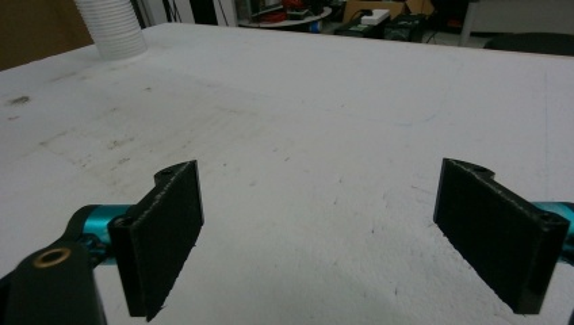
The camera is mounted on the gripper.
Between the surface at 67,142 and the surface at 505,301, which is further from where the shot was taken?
surface at 67,142
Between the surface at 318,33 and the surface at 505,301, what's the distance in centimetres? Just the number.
296.8
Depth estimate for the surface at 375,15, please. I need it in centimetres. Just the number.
151.9
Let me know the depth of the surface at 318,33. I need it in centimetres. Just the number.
275.0
